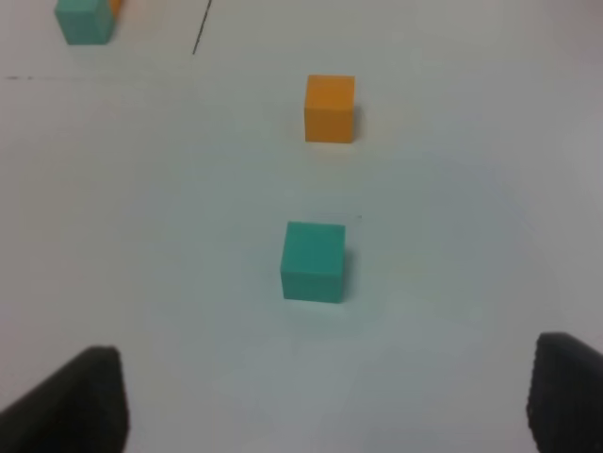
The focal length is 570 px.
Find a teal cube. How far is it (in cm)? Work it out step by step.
Location: (313, 261)
Edge pixels: (311, 300), (314, 223)
Apparent size = √((314 - 311)² + (300 - 223)²) = 77 px
True size ≈ 5.3 cm
Distance from the camera = focal length · true size / apparent size = 570 · 5.3 / 77 = 39.2 cm
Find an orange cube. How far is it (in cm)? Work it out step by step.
Location: (330, 108)
Edge pixels: (328, 141), (330, 75)
Apparent size = √((330 - 328)² + (141 - 75)²) = 66 px
True size ≈ 5.4 cm
Distance from the camera = focal length · true size / apparent size = 570 · 5.4 / 66 = 46.6 cm
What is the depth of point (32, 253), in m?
0.428
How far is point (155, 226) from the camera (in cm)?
43.9
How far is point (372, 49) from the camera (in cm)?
56.4
